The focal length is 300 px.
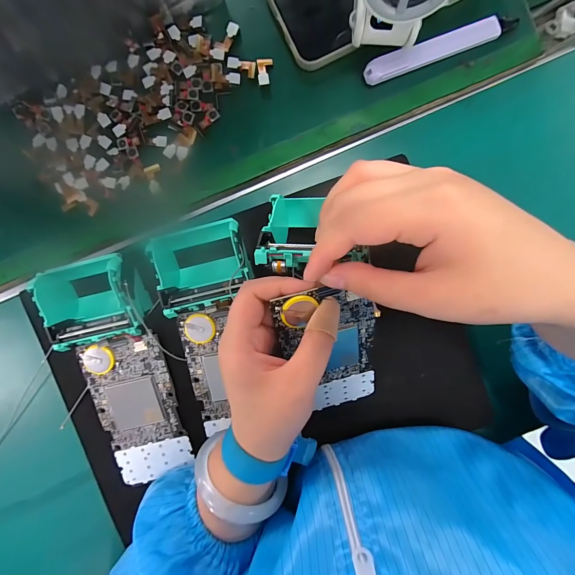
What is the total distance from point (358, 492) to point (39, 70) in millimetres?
387

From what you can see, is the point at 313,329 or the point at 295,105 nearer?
the point at 313,329

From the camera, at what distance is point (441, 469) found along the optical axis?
205 millimetres

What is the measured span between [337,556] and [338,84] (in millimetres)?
321

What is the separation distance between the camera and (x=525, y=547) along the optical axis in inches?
6.44

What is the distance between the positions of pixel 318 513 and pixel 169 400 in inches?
5.64

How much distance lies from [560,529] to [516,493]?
0.071 ft

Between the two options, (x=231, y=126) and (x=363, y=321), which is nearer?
(x=363, y=321)

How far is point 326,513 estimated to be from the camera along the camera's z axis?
17.9cm

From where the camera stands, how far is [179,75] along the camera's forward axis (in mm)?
240

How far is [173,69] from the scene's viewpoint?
0.240 m

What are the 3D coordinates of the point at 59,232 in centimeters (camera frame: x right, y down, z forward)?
(-18.6, -4.5, 24.9)

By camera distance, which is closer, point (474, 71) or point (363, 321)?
point (363, 321)

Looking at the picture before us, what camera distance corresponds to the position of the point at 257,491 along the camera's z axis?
0.206 meters

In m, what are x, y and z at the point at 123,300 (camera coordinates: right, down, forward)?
(-0.119, 0.010, 0.221)

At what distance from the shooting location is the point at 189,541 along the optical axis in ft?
0.659

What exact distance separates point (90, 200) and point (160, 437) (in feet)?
0.667

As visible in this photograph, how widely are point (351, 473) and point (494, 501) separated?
0.278 feet

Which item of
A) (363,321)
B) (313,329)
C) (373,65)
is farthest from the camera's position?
(373,65)

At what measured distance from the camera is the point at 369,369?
0.789ft

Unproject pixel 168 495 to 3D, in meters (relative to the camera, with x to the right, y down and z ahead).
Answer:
(-0.088, 0.154, 0.225)

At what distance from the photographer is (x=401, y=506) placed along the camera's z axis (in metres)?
0.182

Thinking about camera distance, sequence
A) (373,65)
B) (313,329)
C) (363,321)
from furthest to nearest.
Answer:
(373,65) > (363,321) > (313,329)
